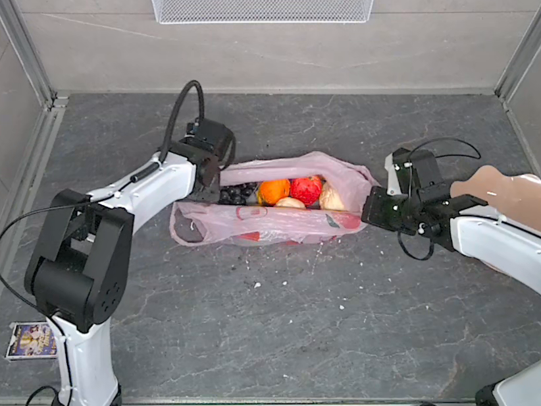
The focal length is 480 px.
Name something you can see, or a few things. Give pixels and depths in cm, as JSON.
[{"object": "pink scalloped plate", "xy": [525, 197], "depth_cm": 99.4}]
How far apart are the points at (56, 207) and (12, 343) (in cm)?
45.7
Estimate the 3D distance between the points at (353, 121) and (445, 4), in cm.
33.4
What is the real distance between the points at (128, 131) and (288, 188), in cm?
42.5
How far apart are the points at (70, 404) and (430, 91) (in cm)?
104.2
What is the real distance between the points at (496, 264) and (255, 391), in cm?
44.8
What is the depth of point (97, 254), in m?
0.507
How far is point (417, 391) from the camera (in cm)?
79.6
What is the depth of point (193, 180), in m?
0.697
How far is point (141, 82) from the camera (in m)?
1.251
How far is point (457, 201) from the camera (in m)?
0.688
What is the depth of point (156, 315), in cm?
87.4
